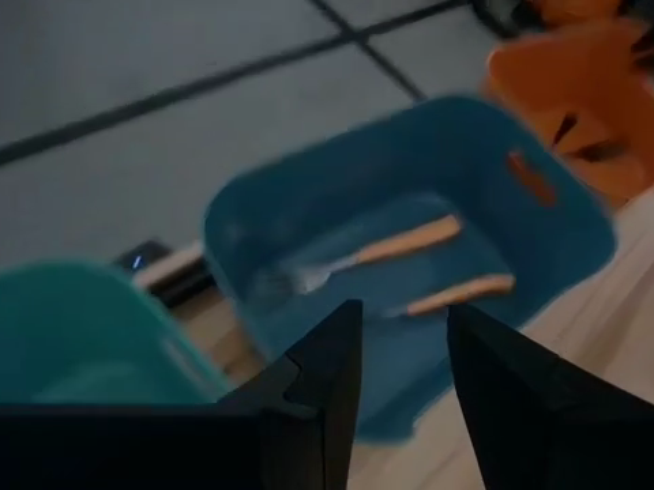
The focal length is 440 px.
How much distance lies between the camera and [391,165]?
38.3 centimetres

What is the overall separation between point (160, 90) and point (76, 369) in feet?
4.91

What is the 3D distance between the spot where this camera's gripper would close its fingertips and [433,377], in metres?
0.26

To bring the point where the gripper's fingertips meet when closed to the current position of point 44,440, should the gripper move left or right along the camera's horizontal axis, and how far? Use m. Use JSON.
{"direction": "left", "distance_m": 0.044}

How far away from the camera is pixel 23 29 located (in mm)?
1650

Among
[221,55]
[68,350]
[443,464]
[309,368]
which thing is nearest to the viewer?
[309,368]

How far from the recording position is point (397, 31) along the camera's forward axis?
80.43 inches

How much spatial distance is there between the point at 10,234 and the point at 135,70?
0.73 m

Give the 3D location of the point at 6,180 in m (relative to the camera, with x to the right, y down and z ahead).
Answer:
(-0.900, -0.182, 1.336)

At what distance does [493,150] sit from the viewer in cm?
37.9

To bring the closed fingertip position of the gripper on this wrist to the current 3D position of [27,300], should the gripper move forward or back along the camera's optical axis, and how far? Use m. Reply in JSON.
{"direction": "forward", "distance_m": 0.136}

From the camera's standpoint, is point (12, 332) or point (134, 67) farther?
point (134, 67)

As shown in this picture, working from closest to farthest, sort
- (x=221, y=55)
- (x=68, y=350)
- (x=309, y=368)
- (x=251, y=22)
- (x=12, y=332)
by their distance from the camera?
(x=309, y=368)
(x=12, y=332)
(x=68, y=350)
(x=221, y=55)
(x=251, y=22)

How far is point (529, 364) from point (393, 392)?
0.942 ft

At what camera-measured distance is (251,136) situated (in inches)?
61.41

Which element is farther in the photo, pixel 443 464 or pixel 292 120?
pixel 292 120

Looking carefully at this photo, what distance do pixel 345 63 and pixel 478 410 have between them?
1946 mm

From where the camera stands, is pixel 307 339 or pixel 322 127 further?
pixel 322 127

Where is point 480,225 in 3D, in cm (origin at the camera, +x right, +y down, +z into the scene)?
(15.1, -1.9, 42.0)

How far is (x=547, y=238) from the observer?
364mm

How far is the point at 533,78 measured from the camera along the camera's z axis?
46.7cm

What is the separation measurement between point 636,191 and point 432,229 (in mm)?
295

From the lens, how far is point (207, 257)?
0.25m

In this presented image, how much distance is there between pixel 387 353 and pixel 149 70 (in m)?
1.63

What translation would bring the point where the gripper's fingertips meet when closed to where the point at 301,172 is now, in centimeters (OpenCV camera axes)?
(-3.8, -7.2, 20.8)

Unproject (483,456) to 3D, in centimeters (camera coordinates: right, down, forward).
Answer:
(3.0, 4.0, 8.1)

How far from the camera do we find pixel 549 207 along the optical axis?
355mm
